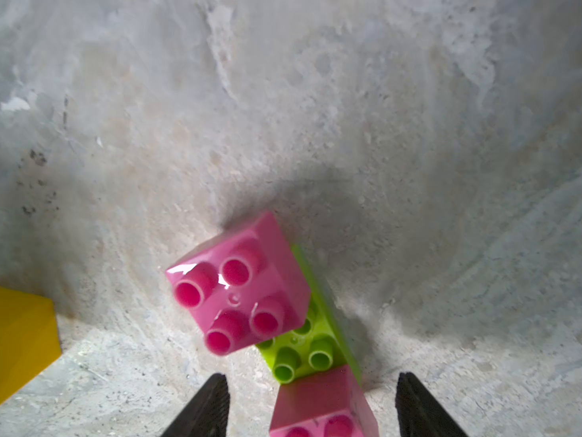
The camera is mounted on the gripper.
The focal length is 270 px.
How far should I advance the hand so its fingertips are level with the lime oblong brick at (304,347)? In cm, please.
1.1 cm.

